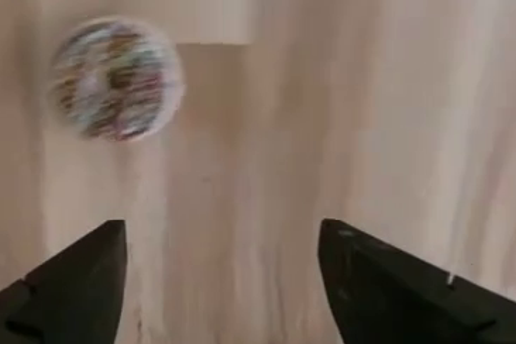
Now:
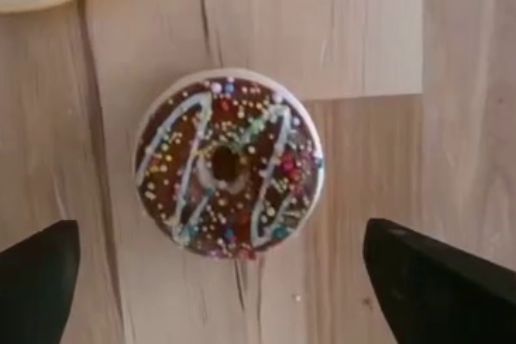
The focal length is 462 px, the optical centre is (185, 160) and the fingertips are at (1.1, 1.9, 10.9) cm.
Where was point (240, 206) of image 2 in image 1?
[117, 107]
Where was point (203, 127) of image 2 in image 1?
[98, 53]
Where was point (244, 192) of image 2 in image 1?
[121, 98]
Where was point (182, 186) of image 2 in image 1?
[81, 92]
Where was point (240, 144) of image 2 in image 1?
[121, 66]
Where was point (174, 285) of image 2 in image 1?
[77, 166]
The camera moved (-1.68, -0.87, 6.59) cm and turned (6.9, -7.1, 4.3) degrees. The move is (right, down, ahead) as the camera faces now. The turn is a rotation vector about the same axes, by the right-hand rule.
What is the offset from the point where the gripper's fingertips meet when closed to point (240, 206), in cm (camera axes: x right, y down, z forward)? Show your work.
Match in image 1: (117, 107)
Lens distortion: small
Corrected for the turn = (117, 107) rotated by (-6.9, 7.1, -4.3) degrees = (173, 166)
Disparity in x = 173 − 240 = -67 px
Pixels from centre = 173 − 185 = -12 px
Depth = (focal length × move right − pixels from centre × move ahead) ÷ disparity = (462 × (-1.68) − (-12) × 6.59) ÷ (-67) = (-776.16 − (-79.08)) ÷ (-67) = -697.08 ÷ (-67) = 10.4 cm
Right of the camera = (x − centre x) × depth ÷ focal length = (240 − 185) × 10.4 ÷ 462 = 1.2 cm
Down from the camera = (y − centre y) × depth ÷ focal length = (206 − 160) × 10.4 ÷ 462 = 1.0 cm
From the fingertips = (right, down, depth) − fingertips = (1.2, 1.0, 10.4) − (1.1, 1.9, 10.9) = (0.1, -0.9, -0.5) cm
If I closed now, would that point be between the fingertips? yes
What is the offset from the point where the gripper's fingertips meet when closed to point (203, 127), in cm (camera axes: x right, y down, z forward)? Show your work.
Match in image 1: (98, 53)
Lens distortion: small
Corrected for the turn = (98, 53) rotated by (-6.9, 7.1, -4.3) degrees = (152, 116)
Disparity in x = 152 − 203 = -51 px
Pixels from centre = 152 − 185 = -33 px
Depth = (focal length × move right − pixels from centre × move ahead) ÷ disparity = (462 × (-1.68) − (-33) × 6.59) ÷ (-51) = (-776.16 − (-217.47)) ÷ (-51) = -558.69 ÷ (-51) = 11.0 cm
Right of the camera = (x − centre x) × depth ÷ focal length = (203 − 185) × 11.0 ÷ 462 = 0.4 cm
Down from the camera = (y − centre y) × depth ÷ focal length = (127 − 160) × 11.0 ÷ 462 = -0.8 cm
From the fingertips = (right, down, depth) − fingertips = (0.4, -0.8, 11.0) − (1.1, 1.9, 10.9) = (-0.7, -2.7, 0.1) cm
If I closed now, would that point be between the fingertips? no
